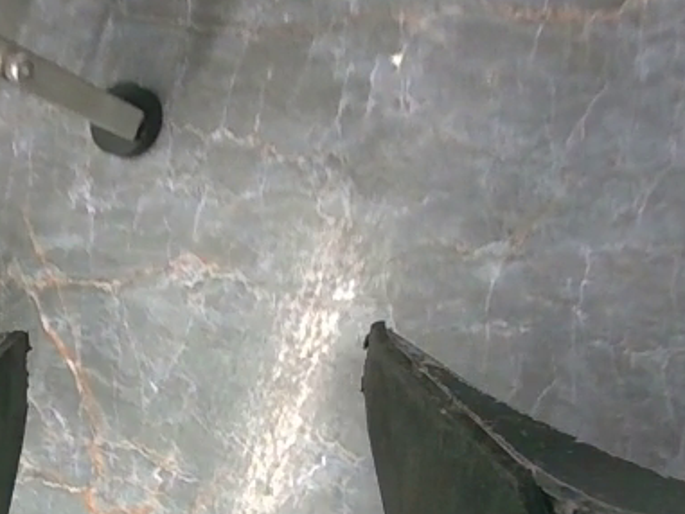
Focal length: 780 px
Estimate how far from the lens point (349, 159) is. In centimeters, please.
I'd say 21.4 cm.
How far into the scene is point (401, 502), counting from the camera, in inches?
It's 4.9 in away.
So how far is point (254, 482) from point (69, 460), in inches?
It's about 2.6 in.
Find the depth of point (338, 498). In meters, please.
Close to 0.205 m.
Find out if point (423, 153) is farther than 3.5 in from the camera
Yes
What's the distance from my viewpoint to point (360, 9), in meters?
About 0.217 m.
